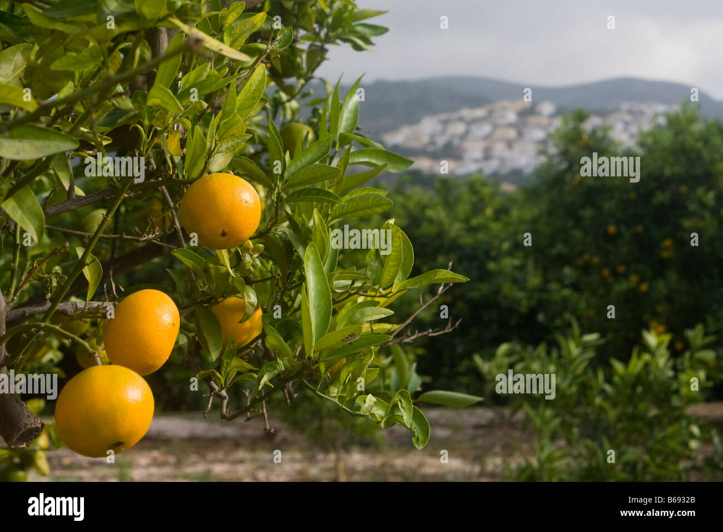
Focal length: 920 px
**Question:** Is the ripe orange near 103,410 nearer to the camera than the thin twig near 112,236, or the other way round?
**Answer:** ripe orange

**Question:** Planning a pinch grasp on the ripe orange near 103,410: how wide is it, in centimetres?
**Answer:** 8.0

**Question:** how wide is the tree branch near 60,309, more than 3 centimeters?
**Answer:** Nope

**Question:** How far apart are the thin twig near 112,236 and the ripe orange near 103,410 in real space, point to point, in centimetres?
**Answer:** 19.5

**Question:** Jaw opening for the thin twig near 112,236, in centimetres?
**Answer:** 0.4

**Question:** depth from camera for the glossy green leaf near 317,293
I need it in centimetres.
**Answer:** 78.4

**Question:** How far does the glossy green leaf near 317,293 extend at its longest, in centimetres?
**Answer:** 8.1

